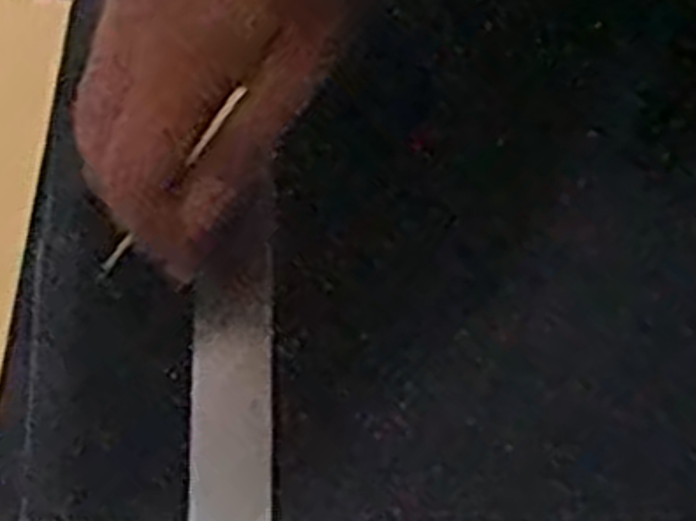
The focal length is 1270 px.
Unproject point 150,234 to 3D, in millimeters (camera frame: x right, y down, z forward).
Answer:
(-61, -8, 392)

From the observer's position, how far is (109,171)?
39.3 cm

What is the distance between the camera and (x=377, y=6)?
0.384 metres

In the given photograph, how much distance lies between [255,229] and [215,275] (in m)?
0.019

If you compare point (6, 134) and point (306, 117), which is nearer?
point (306, 117)

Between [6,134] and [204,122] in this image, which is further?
[6,134]

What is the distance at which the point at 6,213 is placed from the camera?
0.444m

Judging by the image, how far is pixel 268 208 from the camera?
0.394m

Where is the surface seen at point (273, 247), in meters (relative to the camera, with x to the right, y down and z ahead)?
(-0.023, -0.004, 0.396)

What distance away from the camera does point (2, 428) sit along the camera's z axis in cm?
41.6

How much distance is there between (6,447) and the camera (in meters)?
0.414

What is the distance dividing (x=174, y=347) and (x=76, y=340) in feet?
0.110

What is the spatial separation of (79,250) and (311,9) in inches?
4.80

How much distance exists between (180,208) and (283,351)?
0.056m

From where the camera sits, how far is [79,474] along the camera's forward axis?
16.25 inches

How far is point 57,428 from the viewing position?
16.42 inches

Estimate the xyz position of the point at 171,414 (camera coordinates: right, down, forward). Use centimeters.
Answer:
(-5.9, 5.1, 42.2)

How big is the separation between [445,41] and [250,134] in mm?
66

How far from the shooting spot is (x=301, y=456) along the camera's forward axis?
1.323ft

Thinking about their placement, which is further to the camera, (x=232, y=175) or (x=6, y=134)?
(x=6, y=134)

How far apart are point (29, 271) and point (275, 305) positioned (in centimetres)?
9.6
